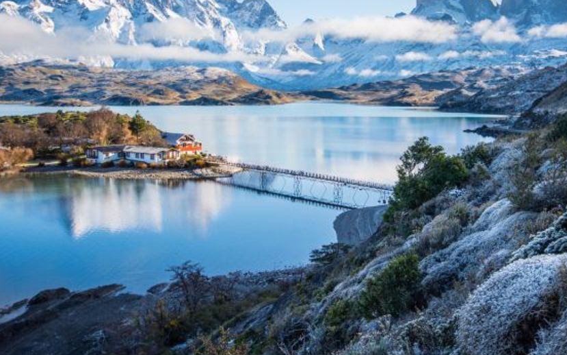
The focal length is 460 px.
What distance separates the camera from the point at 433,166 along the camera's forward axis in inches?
902

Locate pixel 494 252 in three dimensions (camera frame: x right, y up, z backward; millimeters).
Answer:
(4295, -1532, -9087)

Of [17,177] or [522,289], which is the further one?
[17,177]

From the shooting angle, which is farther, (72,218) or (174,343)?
(72,218)

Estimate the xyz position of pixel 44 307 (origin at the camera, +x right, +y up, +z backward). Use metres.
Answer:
(-13.53, -7.35, -28.65)

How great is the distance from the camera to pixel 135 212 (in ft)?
159

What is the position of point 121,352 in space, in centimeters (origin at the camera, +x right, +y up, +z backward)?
(-695, -756, -2152)

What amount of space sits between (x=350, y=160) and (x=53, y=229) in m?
41.2

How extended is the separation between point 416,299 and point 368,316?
1.04 metres

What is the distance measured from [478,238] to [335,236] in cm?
3011

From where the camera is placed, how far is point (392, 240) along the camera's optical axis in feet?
55.3

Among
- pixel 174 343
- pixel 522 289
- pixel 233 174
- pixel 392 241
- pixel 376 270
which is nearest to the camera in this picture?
pixel 522 289

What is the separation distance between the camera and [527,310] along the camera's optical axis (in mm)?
5386

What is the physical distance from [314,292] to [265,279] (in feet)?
43.5

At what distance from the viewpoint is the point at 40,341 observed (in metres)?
24.6

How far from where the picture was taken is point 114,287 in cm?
3149

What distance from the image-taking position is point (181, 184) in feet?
205

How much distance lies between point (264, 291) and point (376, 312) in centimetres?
1710

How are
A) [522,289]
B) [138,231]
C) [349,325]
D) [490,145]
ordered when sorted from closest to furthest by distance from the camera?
[522,289] → [349,325] → [490,145] → [138,231]

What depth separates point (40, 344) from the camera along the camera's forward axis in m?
24.3

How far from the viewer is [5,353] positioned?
2397 cm

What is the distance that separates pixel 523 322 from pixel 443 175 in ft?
57.4

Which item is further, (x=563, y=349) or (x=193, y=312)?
(x=193, y=312)
